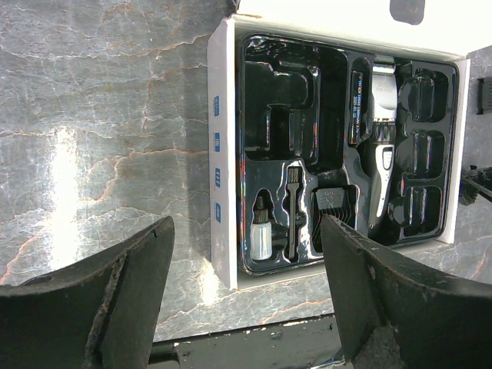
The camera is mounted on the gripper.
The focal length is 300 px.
In which direction and by how much should the end effector translate sideways to align with the small bottle?
right by 0.012 metres

What lateral offset do the fingertips have to make up to be aligned with the brush at x=294, y=171?
right by 0.040 metres

Looking at the image, how far left or right of the fingertips is the black-and-silver clipper?
right by 0.129 metres

